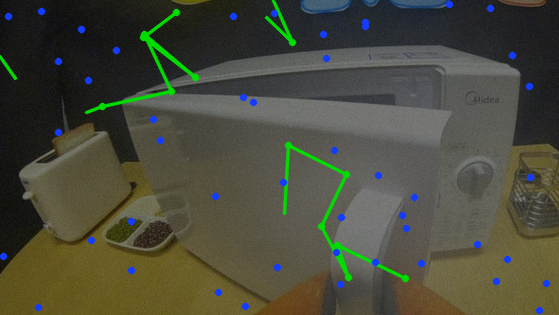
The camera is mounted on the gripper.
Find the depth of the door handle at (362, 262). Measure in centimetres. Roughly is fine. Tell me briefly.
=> Somewhere near 11cm.
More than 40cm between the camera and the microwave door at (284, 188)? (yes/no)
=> no
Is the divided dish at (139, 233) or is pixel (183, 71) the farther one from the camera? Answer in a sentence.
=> Pixel (183, 71) is deeper.
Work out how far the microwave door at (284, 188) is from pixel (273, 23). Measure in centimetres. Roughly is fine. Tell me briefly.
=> Around 61cm.
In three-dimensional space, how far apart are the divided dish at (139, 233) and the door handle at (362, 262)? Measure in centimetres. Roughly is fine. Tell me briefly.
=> Roughly 45cm.
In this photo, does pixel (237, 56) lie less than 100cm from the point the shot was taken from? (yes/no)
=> yes
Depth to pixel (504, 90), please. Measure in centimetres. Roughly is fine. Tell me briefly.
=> Depth: 19cm.
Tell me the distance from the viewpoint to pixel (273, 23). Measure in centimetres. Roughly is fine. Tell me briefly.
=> Estimated at 64cm.
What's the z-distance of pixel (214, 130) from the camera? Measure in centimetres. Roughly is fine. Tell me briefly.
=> Roughly 18cm.
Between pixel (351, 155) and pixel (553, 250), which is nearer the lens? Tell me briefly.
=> Pixel (351, 155), it seems.
